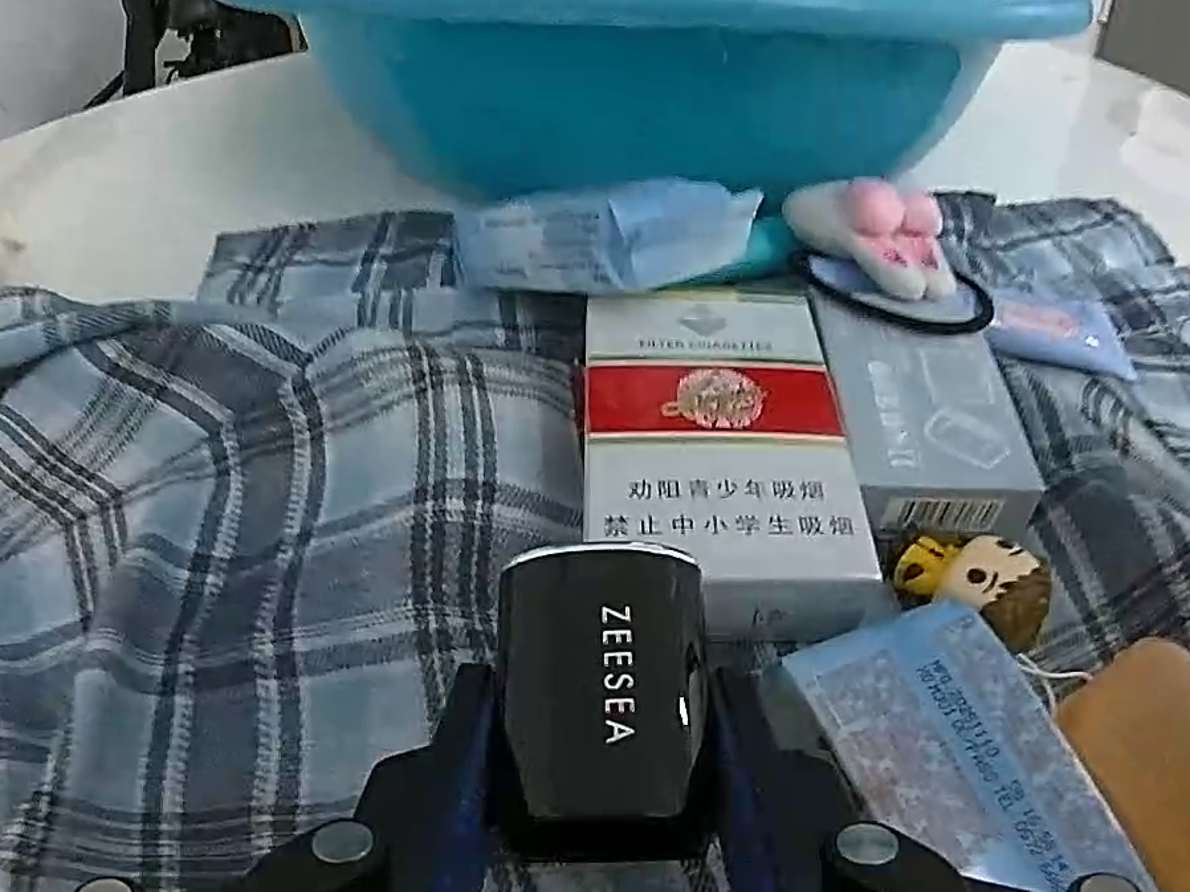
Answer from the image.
Operator: Because of the pink bunny toy, which side of the frame is the safe lane, left or right? Format: JSON
Robot: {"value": "left"}
Operator: If the blue packet located at (644, 231) and the pink bunny toy were swept rightward together in the camera's view, which of the pink bunny toy or the blue packet located at (644, 231) would be at the back, liable to be bumped from behind? Format: JSON
Robot: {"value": "the blue packet"}
